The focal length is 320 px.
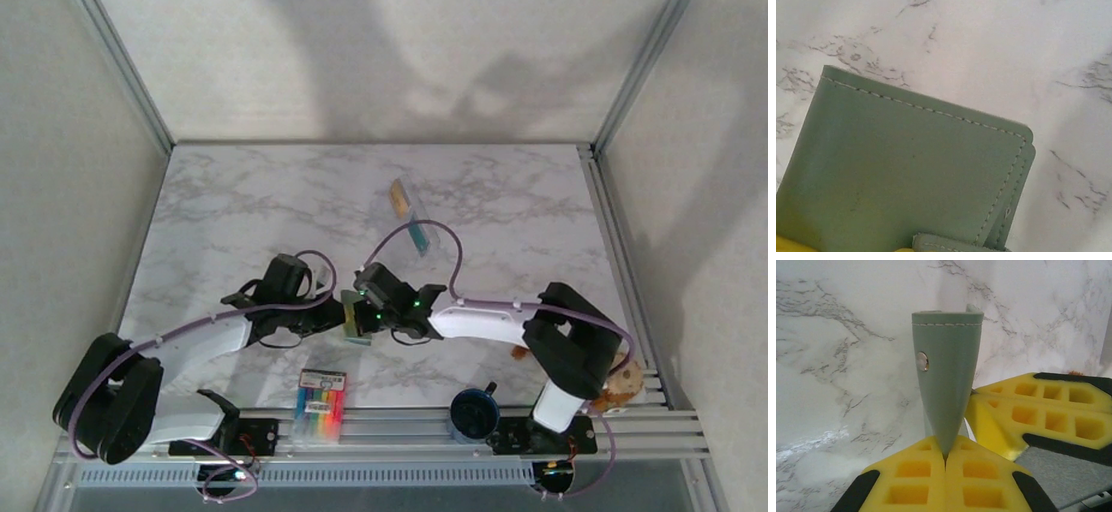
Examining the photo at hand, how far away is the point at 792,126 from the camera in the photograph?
16.8 centimetres

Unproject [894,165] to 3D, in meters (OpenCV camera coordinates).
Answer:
(-0.013, 0.011, 0.085)

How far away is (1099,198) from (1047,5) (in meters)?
0.082

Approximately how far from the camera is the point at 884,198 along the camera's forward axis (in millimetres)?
86

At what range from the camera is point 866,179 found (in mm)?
85

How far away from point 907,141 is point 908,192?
0.048ft

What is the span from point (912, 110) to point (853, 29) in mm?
105

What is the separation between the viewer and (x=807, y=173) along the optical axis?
0.082m

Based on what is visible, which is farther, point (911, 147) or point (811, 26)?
point (811, 26)

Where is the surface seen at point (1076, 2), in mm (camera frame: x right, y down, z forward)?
(54, -51, 140)

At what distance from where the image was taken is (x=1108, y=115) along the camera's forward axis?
0.130 meters

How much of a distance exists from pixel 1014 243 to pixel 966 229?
48 mm

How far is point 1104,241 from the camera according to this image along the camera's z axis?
0.123 m

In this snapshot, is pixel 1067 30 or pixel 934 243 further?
pixel 1067 30

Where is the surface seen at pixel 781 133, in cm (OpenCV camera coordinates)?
(-9.0, 0.4, 17.0)

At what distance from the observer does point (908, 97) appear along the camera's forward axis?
3.23 inches

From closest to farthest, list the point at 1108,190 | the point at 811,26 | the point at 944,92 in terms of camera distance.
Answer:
1. the point at 1108,190
2. the point at 944,92
3. the point at 811,26

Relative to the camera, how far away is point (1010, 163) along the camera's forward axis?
90 millimetres

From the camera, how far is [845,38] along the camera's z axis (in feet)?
0.550

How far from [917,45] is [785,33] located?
83 mm

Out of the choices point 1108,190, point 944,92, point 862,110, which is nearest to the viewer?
point 862,110

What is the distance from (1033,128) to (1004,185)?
2.02 inches

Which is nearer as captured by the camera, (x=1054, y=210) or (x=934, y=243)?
(x=934, y=243)
